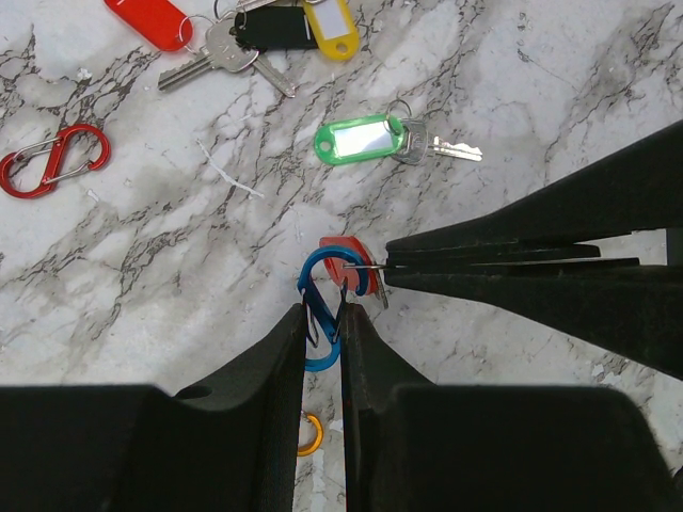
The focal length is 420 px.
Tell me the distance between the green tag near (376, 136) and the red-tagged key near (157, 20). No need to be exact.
roughly 5 inches

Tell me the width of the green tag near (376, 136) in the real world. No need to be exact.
roughly 1 inch

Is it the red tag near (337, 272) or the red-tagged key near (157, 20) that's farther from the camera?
the red-tagged key

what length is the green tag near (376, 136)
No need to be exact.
roughly 2 inches

